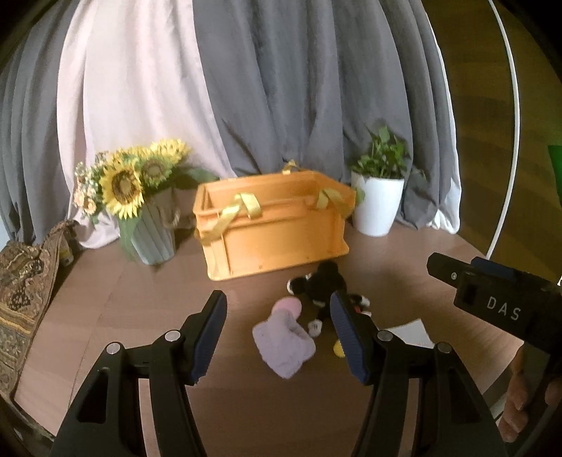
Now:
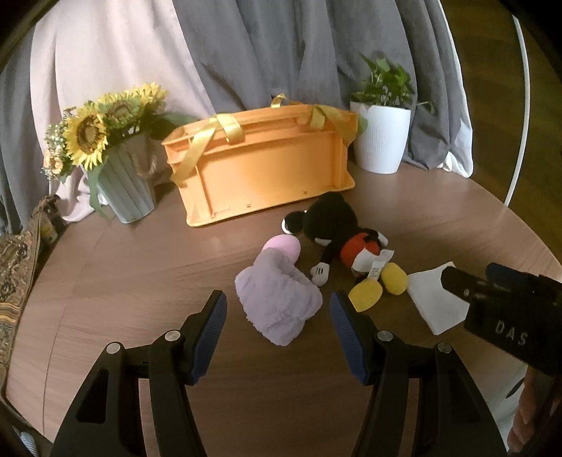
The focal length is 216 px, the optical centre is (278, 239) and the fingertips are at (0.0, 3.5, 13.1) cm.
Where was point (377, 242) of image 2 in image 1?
[359, 306]
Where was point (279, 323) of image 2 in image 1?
[285, 363]
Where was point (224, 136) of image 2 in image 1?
[246, 213]
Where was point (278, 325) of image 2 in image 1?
[284, 364]
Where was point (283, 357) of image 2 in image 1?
[287, 388]
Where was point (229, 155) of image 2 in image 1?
[248, 227]
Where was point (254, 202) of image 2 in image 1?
[265, 264]
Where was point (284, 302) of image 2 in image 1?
[290, 350]
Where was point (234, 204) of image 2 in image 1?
[249, 264]
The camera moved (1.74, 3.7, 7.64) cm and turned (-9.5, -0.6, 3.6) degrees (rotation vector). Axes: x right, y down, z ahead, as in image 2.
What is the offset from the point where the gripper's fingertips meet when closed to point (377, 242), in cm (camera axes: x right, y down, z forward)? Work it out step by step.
Same point in image 1: (359, 306)
Lens distortion: too large to triangulate
Estimated depth ≈ 20.6 cm
Right of the camera ≈ 10.1 cm
Down from the camera ≈ 0.4 cm
From the fingertips = (right, down, depth) - fingertips = (10.1, 0.4, 20.6) - (0.0, 3.5, 13.1) = (10.1, -3.1, 7.5) cm
If I closed now, would that point be between the fingertips? no
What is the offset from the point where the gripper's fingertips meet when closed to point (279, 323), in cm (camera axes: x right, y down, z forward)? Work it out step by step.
Same point in image 1: (285, 363)
Lens distortion: too large to triangulate
Estimated depth ≈ 15.5 cm
Right of the camera ≈ 0.1 cm
Down from the camera ≈ 6.4 cm
From the fingertips = (right, down, depth) - fingertips = (0.1, 6.4, 15.5) - (0.0, 3.5, 13.1) = (0.1, 2.9, 2.4) cm
If I closed now, would that point be between the fingertips? no
